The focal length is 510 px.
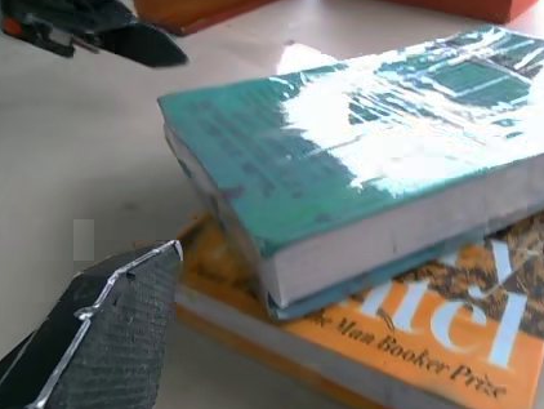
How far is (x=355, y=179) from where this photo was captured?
19.3 centimetres

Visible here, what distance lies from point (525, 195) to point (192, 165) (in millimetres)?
146

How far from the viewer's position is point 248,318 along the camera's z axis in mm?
195

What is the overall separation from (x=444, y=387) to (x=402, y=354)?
0.017 metres

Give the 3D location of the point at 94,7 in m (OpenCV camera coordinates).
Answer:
(-0.113, -0.126, 0.331)

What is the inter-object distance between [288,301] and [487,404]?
74mm

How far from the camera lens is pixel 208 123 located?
0.240 meters

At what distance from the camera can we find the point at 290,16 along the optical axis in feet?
1.735

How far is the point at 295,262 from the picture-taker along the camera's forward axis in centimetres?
17.5

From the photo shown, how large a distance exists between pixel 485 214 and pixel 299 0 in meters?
0.434

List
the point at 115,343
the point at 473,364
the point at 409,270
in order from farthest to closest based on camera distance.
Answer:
the point at 409,270, the point at 473,364, the point at 115,343

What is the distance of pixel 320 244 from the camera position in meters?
0.176

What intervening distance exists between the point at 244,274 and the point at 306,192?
46mm

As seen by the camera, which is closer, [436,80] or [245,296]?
[245,296]

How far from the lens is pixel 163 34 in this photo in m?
0.351

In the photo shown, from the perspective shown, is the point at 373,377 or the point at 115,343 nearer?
the point at 115,343

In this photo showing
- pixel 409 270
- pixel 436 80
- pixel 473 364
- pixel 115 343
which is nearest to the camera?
pixel 115 343

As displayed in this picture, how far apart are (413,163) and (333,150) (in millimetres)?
34

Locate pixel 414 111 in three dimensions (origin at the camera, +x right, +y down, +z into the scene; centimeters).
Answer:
(6.7, -4.4, 23.6)

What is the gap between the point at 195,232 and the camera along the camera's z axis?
0.776 ft

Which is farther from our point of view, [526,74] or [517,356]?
[526,74]

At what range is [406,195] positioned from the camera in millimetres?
184

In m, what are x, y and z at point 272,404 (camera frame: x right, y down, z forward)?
(0.000, 0.077, 0.197)
